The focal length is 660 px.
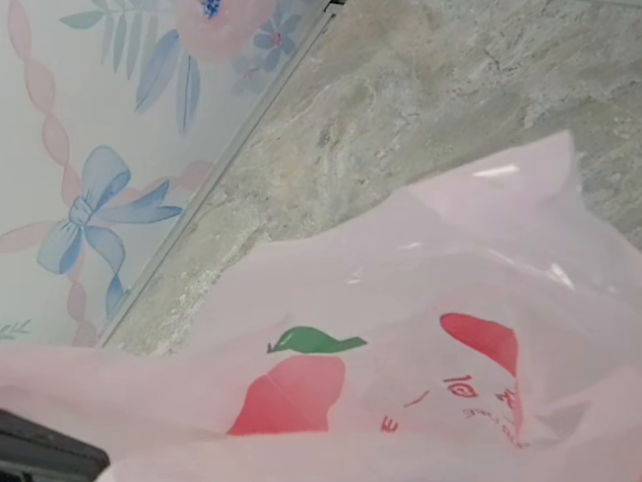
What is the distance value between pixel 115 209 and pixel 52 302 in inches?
4.78

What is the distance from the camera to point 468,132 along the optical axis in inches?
24.05

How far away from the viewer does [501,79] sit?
622 millimetres

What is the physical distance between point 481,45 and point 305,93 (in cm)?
17.1

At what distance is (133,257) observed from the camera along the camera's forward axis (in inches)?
29.95

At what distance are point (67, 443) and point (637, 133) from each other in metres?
0.50

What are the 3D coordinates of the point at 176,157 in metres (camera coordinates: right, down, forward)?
(-0.171, -0.091, 0.758)

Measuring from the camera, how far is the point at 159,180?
75.0cm

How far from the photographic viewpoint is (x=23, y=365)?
159 mm

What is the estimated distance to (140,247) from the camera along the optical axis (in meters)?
0.76

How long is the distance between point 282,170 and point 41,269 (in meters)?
0.28

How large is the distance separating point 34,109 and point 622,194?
0.49 meters

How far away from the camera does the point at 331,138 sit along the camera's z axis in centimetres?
67.4

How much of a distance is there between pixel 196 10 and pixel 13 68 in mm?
215

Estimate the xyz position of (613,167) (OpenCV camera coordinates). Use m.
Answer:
(0.196, -0.047, 0.540)

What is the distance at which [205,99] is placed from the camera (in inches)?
29.94

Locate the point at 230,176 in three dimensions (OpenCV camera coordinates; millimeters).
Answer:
(-101, -64, 713)

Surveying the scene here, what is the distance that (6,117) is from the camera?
0.59 m
